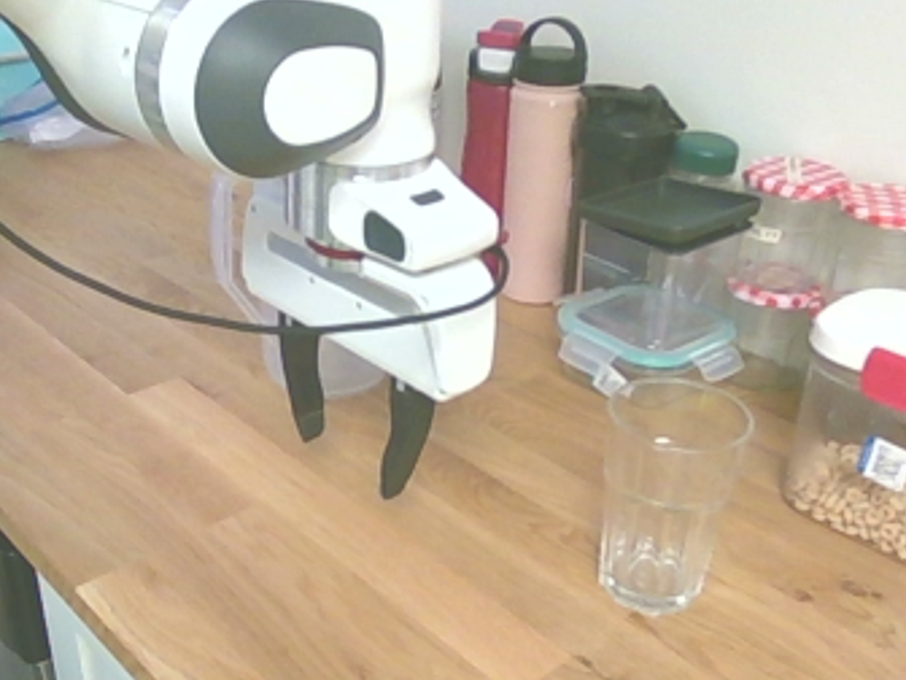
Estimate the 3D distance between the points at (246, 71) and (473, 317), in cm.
18.4
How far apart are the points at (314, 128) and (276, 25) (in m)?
0.050
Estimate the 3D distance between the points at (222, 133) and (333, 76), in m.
0.059
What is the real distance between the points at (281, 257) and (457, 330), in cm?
15.0
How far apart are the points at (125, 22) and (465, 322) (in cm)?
22.6
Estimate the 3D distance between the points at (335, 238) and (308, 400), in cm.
16.4
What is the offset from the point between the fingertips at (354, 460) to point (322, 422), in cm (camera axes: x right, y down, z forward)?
-2.3, -2.5, 2.4
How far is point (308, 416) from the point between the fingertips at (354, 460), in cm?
4.4
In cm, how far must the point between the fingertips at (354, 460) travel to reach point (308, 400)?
5.1
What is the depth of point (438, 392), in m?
0.586
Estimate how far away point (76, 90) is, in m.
0.537
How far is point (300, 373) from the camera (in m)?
0.703
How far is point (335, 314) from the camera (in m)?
0.638
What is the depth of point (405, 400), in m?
0.623
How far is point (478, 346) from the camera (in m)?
0.583
